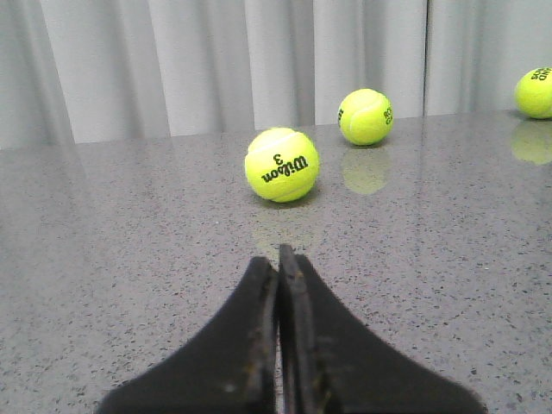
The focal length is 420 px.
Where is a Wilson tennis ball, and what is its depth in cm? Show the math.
Location: (533, 88)
Endpoints: (533, 70), (533, 117)
Size in pixels = 117 - 70 = 47 px
Real size: about 6.1 cm
Distance = focal length * real size / size in pixels = 420 * 6.1 / 47 = 54.5 cm
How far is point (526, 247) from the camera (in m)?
0.289
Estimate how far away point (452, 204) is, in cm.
36.1
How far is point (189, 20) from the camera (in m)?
0.618
